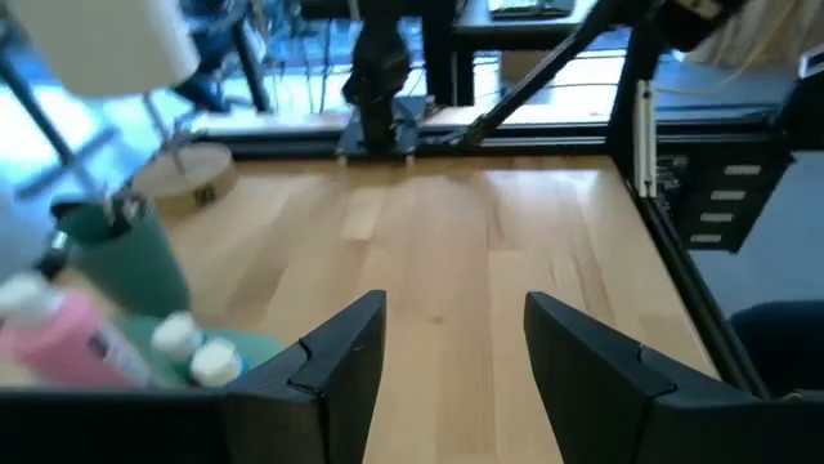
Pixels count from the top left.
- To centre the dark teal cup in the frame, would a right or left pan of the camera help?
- Left
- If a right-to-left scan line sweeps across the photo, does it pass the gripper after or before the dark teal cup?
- Before
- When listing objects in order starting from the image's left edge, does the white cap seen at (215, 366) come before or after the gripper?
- Before
